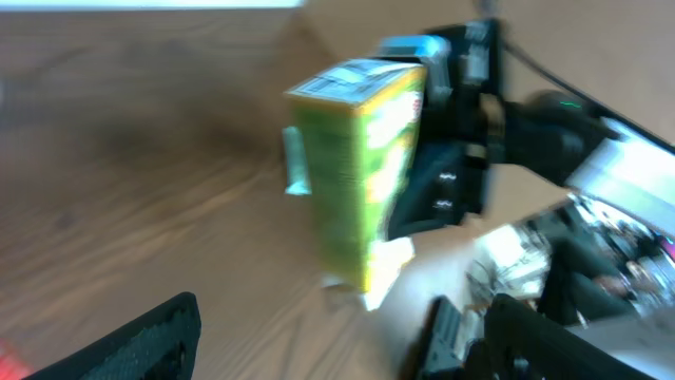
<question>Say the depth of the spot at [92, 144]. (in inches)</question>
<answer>about 15.9 inches</answer>
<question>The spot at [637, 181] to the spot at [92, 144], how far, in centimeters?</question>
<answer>about 54.7 centimeters</answer>
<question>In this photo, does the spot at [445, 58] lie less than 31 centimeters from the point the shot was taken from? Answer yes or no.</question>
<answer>yes</answer>
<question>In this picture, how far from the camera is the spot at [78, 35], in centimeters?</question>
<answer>about 46.5 centimeters</answer>
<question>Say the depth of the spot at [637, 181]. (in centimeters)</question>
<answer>about 26.3 centimeters</answer>
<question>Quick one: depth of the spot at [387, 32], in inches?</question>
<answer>about 34.3 inches</answer>
